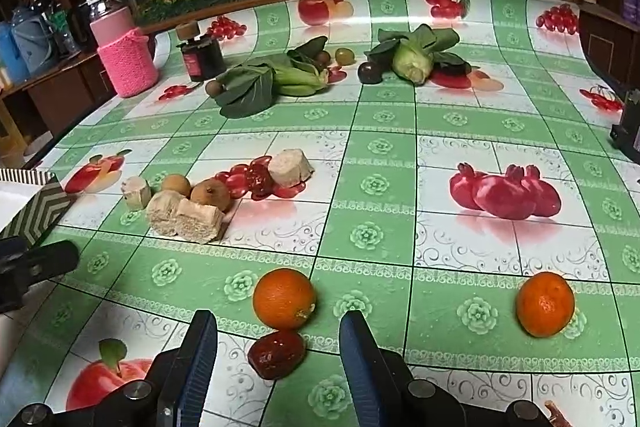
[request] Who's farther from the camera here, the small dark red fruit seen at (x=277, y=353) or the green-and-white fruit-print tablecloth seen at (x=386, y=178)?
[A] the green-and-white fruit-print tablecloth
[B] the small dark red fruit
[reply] [A] the green-and-white fruit-print tablecloth
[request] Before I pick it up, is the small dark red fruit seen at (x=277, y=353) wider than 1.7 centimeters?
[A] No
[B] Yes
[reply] [B] Yes
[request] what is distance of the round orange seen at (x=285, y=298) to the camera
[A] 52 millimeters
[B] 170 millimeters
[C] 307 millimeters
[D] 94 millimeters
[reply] [B] 170 millimeters
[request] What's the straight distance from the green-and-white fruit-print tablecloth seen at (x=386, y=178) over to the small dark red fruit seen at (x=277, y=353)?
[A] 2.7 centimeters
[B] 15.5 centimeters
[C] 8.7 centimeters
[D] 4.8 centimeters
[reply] [B] 15.5 centimeters
